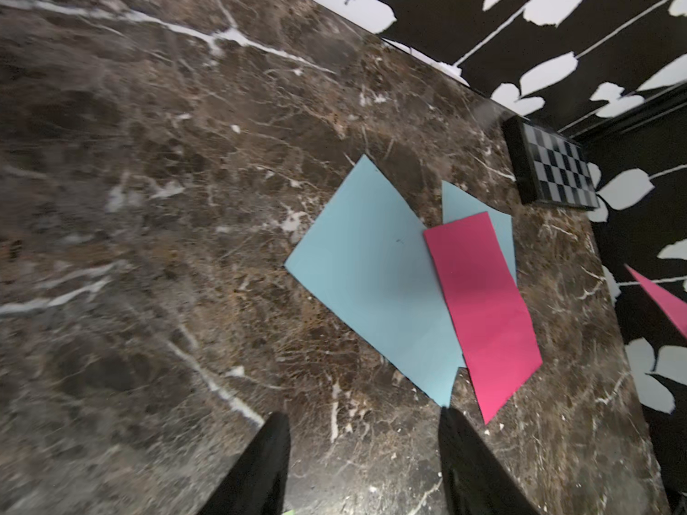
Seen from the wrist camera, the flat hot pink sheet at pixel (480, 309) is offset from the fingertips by 14.6 centimeters to the right.
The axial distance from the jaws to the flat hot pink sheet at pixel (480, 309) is 23.9 centimeters.
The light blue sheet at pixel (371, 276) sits 19.9 centimeters from the gripper's fingertips.
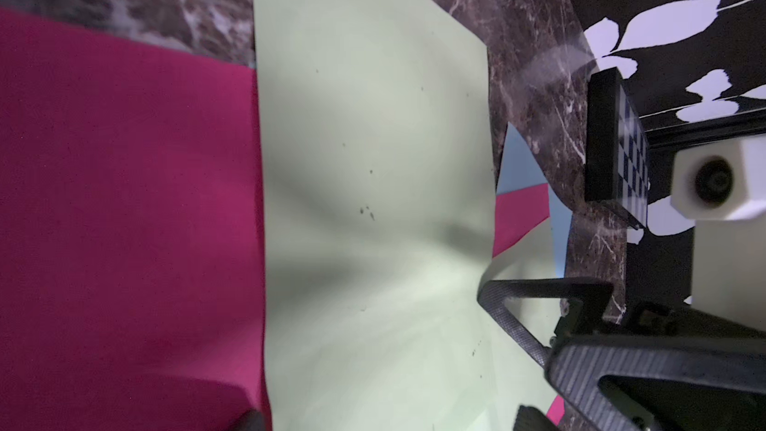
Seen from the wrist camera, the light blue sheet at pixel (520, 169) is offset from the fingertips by 10.2 centimeters to the right.
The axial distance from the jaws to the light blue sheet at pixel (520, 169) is 17.2 centimeters.
